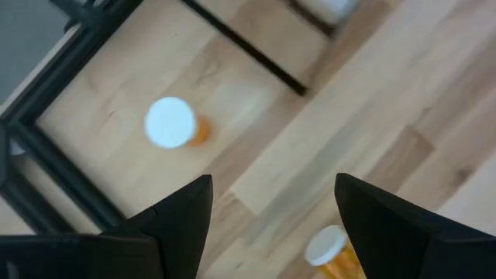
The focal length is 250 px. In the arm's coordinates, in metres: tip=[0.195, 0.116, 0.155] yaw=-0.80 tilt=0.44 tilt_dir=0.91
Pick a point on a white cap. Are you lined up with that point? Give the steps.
White cap: pixel (171, 119)
Going straight down, the gripper lands at: (270, 171)
Offset right in the picture ≈ -0.088 m
Offset up in the picture ≈ 0.049 m
Picture right, in the arm's axes = (cos(yaw), sin(yaw)) = (cos(-0.80), sin(-0.80)) = (0.697, -0.717)
Picture up, in the arm's axes = (-sin(yaw), cos(yaw)) = (0.717, 0.697)
Move = offset right × picture right + offset up × picture up = -0.088 × (0.697, -0.717) + 0.049 × (0.717, 0.697) = (-0.026, 0.097) m
Target = tip + move = (0.195, 0.116) + (-0.026, 0.097) = (0.169, 0.213) m
Distance to move = √((-0.026)² + 0.097²) = 0.100 m
Lined up (within 0.02 m)? 0.100 ≥ 0.02, so no
